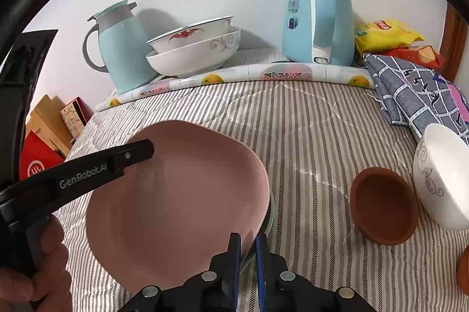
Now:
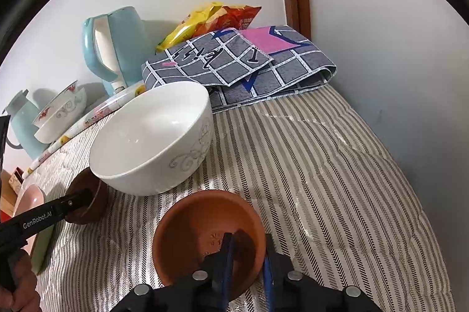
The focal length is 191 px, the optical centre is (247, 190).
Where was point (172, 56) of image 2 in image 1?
[403, 72]
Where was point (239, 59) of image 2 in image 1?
[450, 115]
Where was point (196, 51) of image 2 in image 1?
[422, 83]
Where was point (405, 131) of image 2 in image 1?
out of view
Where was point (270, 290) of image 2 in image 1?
on the gripper
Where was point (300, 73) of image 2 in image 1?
out of view
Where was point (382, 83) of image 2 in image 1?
out of view
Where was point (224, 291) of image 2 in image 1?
on the gripper
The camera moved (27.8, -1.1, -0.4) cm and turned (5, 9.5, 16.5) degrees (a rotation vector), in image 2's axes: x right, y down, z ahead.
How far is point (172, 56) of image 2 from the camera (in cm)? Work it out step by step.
Match in image 1: (403, 72)
Lens distortion: too large to triangulate
Depth ≈ 23.8 cm
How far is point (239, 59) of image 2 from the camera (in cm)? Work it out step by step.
Match in image 1: (450, 115)
Lens distortion: too large to triangulate
Depth ≈ 22.8 cm
